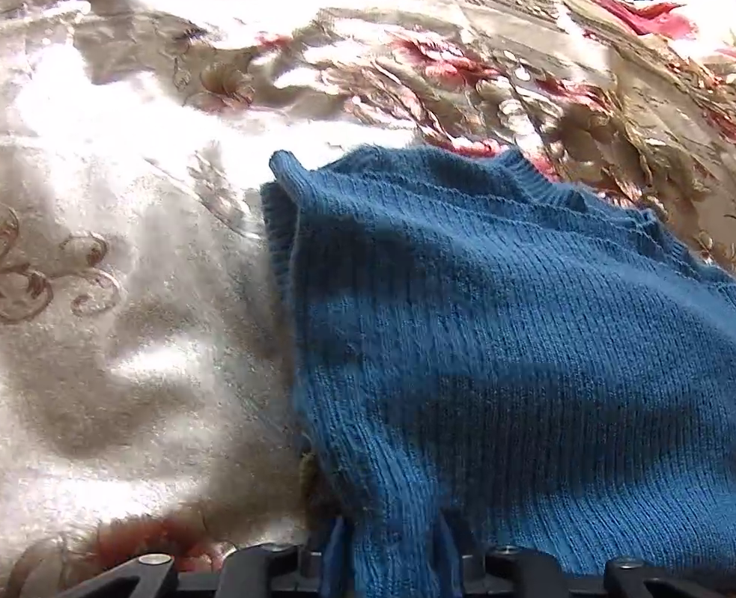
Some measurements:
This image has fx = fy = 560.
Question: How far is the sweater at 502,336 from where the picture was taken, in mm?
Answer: Approx. 191 mm

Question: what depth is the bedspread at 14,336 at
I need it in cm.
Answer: Approx. 16 cm

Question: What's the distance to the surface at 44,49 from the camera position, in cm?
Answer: Approx. 27 cm

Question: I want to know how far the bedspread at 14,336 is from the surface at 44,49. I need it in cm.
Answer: Approx. 21 cm

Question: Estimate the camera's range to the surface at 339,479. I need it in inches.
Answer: Approx. 6 in

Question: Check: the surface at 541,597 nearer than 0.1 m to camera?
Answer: Yep

